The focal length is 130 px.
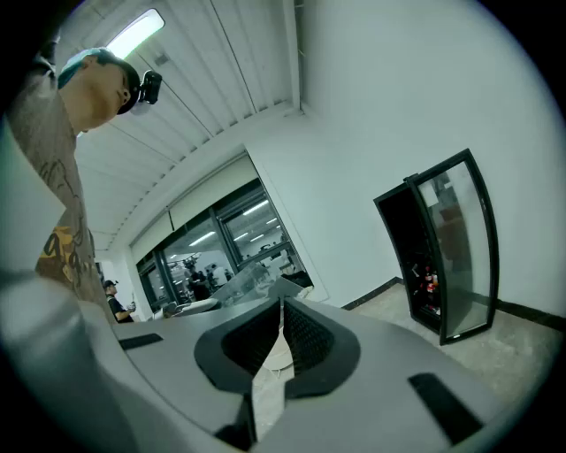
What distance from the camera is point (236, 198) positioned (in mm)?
1855

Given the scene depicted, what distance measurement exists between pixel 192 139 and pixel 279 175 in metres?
1.345

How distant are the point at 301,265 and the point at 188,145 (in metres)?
2.284

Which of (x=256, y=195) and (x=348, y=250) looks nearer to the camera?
(x=348, y=250)

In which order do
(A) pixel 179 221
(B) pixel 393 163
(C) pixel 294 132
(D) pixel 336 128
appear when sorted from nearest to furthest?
1. (B) pixel 393 163
2. (D) pixel 336 128
3. (C) pixel 294 132
4. (A) pixel 179 221

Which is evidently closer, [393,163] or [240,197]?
[393,163]

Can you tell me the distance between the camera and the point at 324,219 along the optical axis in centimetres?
145.7

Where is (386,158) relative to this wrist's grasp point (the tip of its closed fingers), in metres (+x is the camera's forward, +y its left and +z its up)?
(0.825, -0.932, 0.689)

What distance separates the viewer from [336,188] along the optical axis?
57.04 inches

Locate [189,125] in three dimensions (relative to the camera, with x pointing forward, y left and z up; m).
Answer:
(1.205, 1.157, 1.305)

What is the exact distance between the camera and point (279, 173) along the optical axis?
1.546 metres

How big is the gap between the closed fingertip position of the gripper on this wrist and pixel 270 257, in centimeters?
166.4

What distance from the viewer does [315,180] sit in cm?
148.9

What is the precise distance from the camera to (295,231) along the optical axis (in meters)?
1.485

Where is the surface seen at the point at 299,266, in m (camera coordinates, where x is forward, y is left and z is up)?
(1.678, -0.211, -0.470)

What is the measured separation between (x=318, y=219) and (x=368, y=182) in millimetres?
728

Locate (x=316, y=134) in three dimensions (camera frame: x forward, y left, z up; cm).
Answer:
(152.3, -43.8, 125.9)

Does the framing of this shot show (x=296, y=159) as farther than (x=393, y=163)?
Yes

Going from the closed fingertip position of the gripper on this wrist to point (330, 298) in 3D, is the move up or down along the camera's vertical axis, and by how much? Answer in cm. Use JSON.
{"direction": "down", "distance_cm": 73.8}

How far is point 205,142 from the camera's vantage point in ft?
5.254

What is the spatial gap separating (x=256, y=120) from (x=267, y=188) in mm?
1045

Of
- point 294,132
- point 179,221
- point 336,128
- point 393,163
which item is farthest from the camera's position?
point 179,221

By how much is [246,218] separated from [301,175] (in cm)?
95.7

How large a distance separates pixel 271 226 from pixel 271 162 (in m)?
0.842

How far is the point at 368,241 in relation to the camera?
1.385 meters

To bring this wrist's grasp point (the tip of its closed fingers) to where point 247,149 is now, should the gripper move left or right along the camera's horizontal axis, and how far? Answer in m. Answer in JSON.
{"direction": "left", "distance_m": 0.471}

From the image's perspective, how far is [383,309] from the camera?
1072 millimetres
